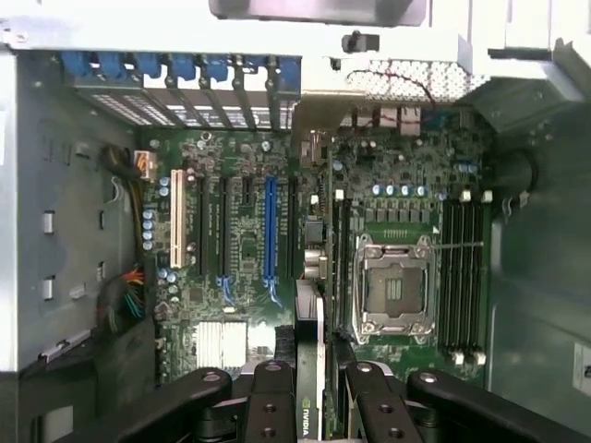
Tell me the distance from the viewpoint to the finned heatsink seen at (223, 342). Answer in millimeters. about 330 mm
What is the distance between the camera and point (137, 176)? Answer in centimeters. about 28.5 cm
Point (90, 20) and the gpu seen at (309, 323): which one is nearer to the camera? the gpu seen at (309, 323)
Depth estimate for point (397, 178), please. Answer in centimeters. about 33.5 cm
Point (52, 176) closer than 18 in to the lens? yes
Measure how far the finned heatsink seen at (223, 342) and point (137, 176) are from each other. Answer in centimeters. about 16.3 cm
